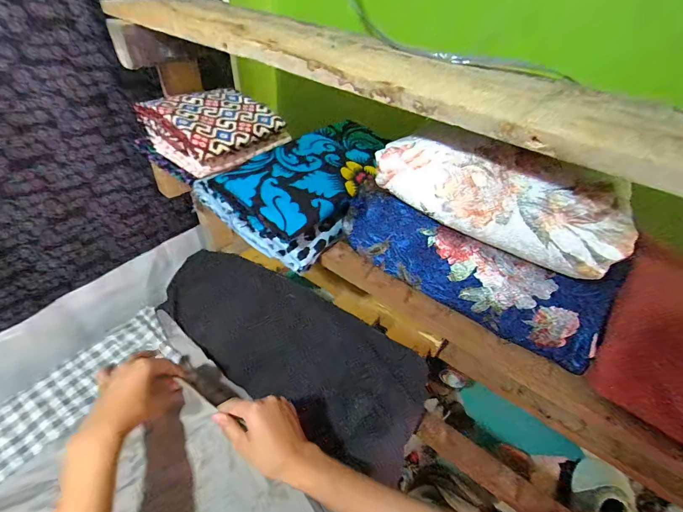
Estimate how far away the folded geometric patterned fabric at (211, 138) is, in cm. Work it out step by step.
Edges: (153, 146), (282, 118)
True span ~ 21.3 cm
Span in pixels = sqrt((282 - 153)**2 + (146 - 118)**2) = 132 px
Focal length ~ 340 px
Distance from the camera = focal length * true span / span in pixels = 340 * 21.3 / 132 = 54.9 cm
